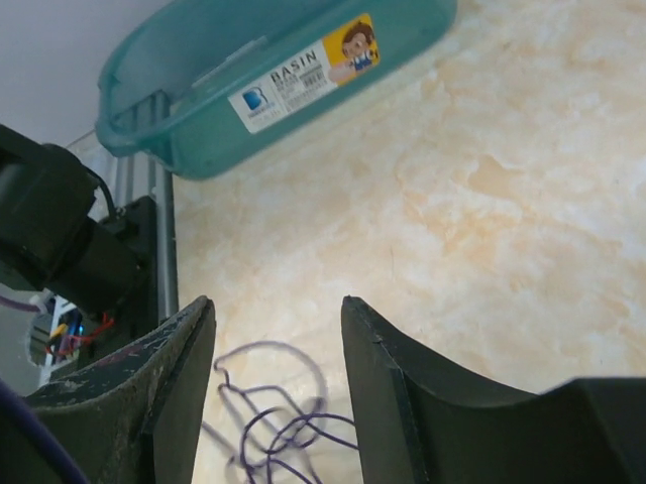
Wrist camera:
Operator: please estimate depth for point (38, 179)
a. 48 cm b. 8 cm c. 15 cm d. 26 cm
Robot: d
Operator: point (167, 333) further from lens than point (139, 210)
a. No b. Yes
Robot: a
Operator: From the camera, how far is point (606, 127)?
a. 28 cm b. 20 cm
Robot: a
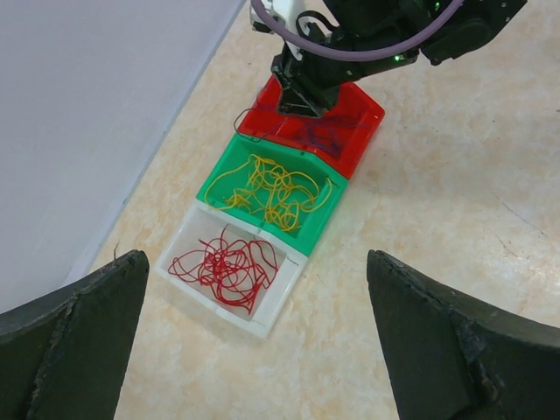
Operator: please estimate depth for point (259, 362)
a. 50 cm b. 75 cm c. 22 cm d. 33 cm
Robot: a
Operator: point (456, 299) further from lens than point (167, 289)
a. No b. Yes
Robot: a
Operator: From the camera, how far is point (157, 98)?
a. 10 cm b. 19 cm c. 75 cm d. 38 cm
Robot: c
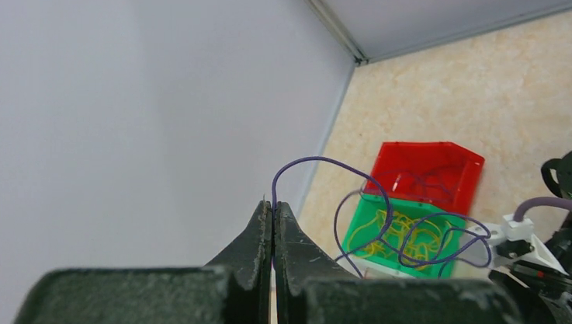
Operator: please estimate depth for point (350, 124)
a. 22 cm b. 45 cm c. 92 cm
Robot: c
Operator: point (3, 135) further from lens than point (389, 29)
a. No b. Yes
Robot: a
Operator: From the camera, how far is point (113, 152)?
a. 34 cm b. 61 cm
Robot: b
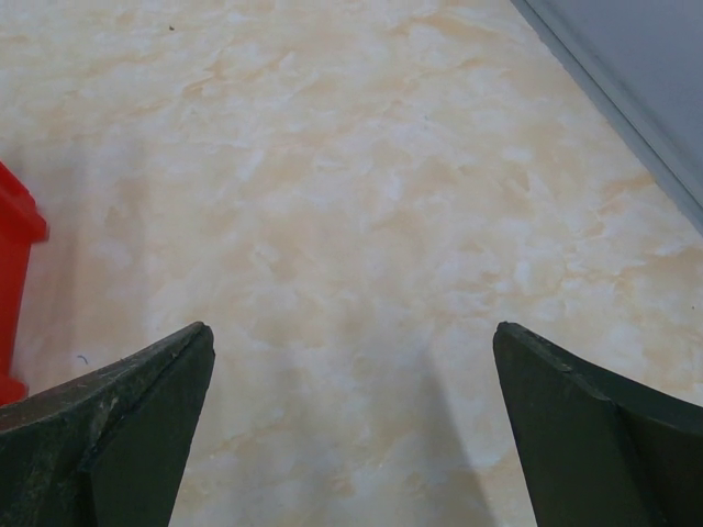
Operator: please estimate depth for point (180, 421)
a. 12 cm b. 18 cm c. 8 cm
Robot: a
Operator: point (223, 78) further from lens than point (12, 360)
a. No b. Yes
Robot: b
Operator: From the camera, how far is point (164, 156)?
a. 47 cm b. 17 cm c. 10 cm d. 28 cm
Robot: d
